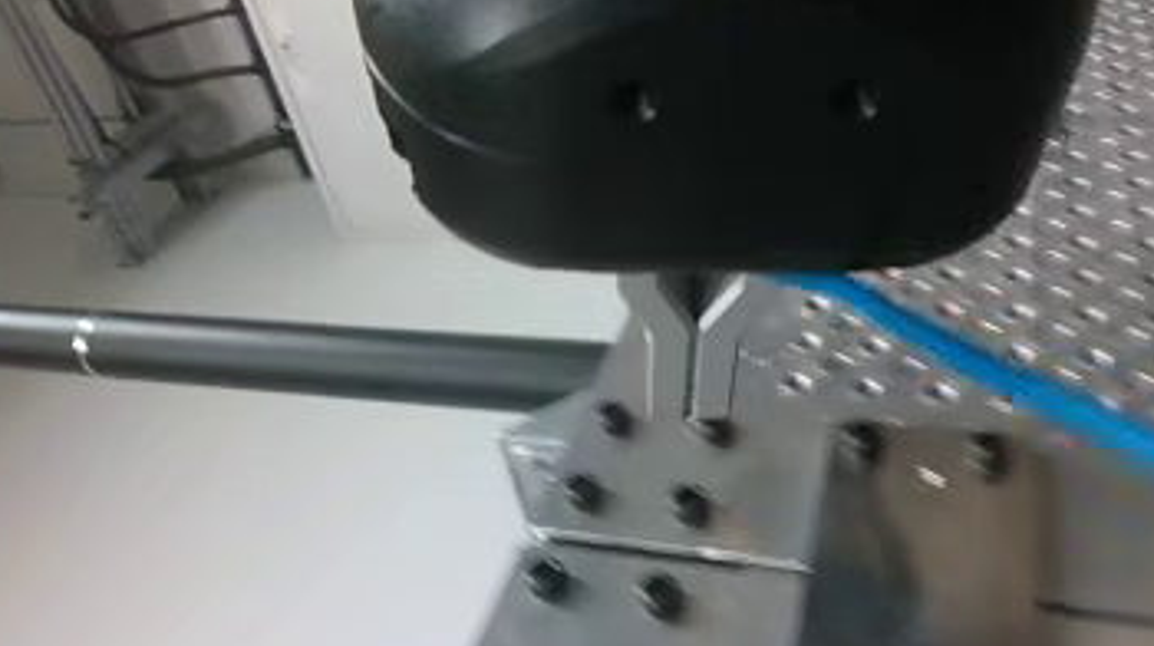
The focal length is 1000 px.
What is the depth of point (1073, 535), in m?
0.236
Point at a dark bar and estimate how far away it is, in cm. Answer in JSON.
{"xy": [446, 370], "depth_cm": 38.4}
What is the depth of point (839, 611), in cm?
22.5
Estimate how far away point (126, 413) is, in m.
1.525
